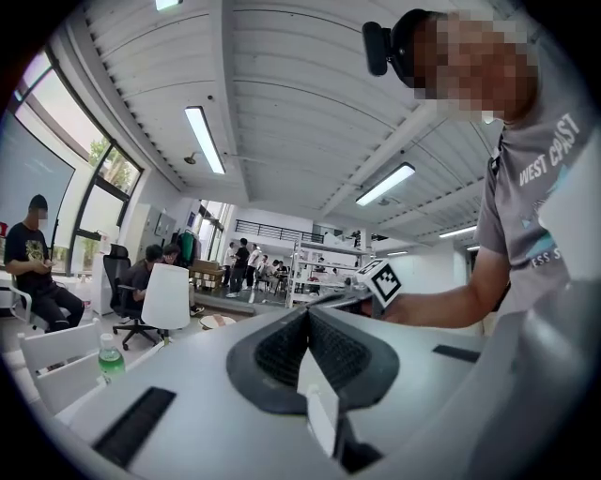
<question>Calculate the distance from pixel (397, 158) to pixel (317, 247). Give it in m. Roughly is fine. Number only.</question>
<answer>2.4</answer>
<question>Calculate the distance from pixel (192, 306) to pixel (223, 240). Give it in m. Roughly is fine. Number only.</question>
<answer>3.0</answer>
<question>Calculate the distance from pixel (254, 225) to pixel (269, 172). Give it in m. Roughly is fine. Number only.</question>
<answer>2.8</answer>
<question>Tell me which of pixel (346, 205) and pixel (269, 172) sits nearer to the lens.</question>
<answer>pixel (269, 172)</answer>
<question>From where this photo was taken, how far away is pixel (223, 240)? Give it in m. Roughly is fine. Number only.</question>
<answer>4.7</answer>
<question>Determine whether pixel (254, 225) is positioned at a distance of less than 3 m from the camera. Reply YES or NO.</question>
<answer>NO</answer>
